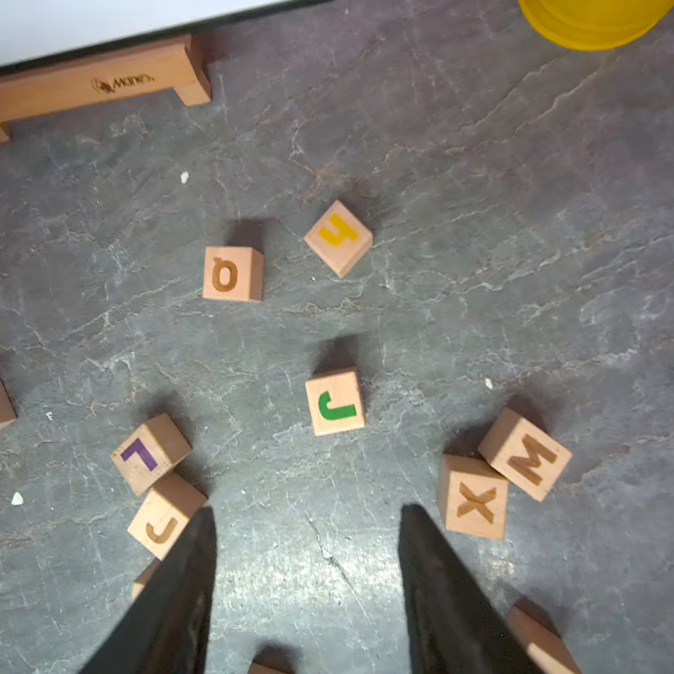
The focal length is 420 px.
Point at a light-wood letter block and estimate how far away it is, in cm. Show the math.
Location: (523, 453)
Edge pixels: (506, 477), (541, 430)
Size in pixels = √((541 - 506)² + (477 - 430)²) = 59 px
Actual size ≈ 2.9 cm
Depth = focal length × actual size / size in pixels = 420 × 2.9 / 59 = 20.6 cm
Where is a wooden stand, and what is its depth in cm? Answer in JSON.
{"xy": [154, 67], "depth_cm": 24.1}
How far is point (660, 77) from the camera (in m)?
0.250
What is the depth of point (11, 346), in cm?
30.7
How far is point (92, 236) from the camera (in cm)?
30.2
